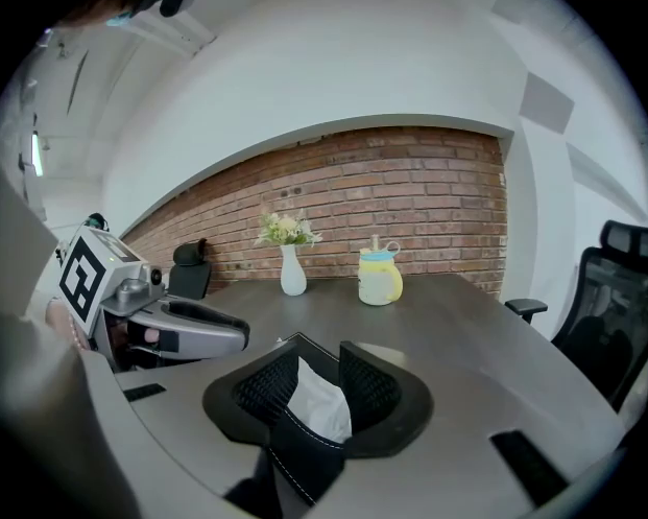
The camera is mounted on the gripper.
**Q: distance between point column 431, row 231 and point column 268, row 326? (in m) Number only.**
0.752

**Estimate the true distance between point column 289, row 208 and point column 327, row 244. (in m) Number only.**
0.264

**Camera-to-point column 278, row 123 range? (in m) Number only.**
0.549

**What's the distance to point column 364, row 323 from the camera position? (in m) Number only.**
0.393

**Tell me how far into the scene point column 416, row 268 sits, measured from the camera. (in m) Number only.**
0.682

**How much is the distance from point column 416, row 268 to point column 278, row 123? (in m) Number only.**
0.903

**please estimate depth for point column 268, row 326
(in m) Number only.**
0.416

